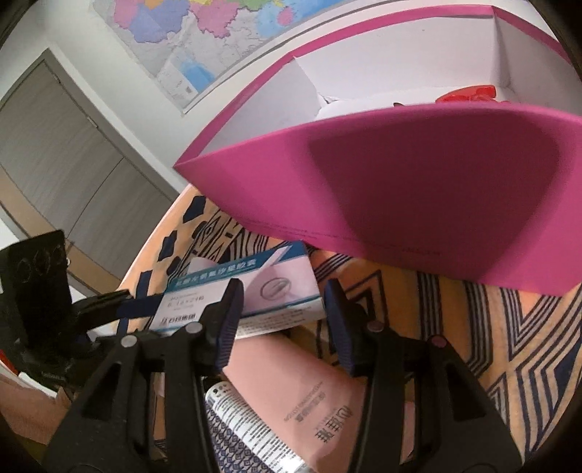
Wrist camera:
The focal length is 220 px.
Query: Length of the straight line joining pixel [423, 342] and pixel [341, 185]? (in mm) Just the number.
Result: 70
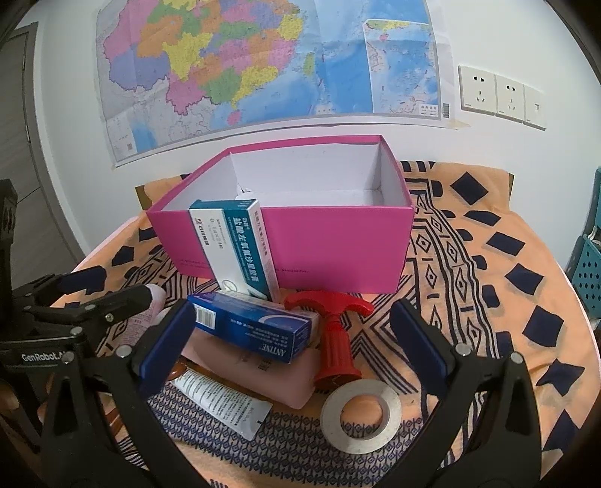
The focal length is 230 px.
Query: Length of the straight line joining pixel [251, 94] and pixel [383, 198]? (in mm) Just the number.
Result: 319
